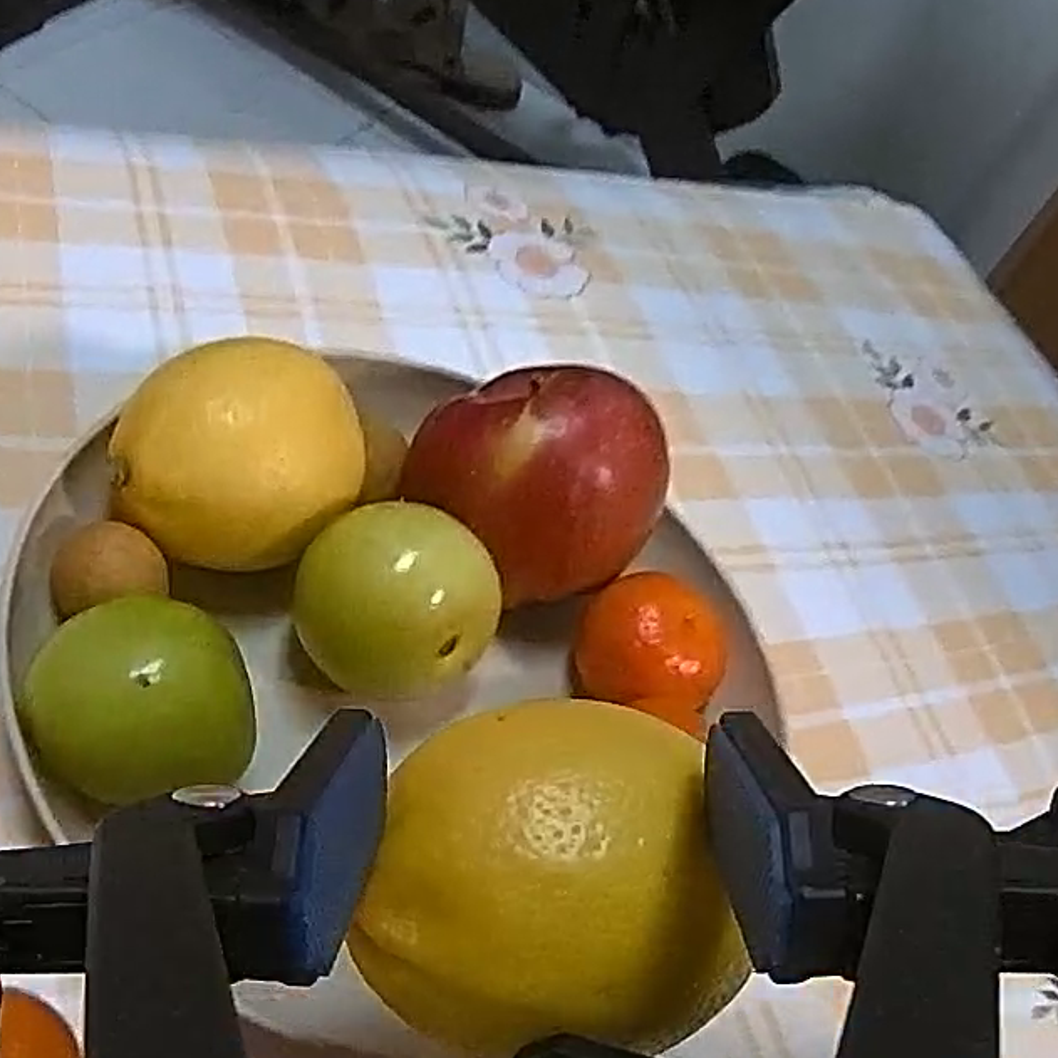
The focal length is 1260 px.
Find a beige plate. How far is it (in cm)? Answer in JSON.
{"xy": [327, 1032], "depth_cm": 21.7}
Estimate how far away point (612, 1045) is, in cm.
14.4
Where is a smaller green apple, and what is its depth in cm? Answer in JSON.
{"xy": [393, 586], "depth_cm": 27.3}
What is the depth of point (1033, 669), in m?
0.414
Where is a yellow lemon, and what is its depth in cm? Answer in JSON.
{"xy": [542, 881], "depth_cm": 14.2}
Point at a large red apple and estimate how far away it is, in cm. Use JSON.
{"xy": [550, 465], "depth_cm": 30.0}
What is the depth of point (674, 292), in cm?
48.0
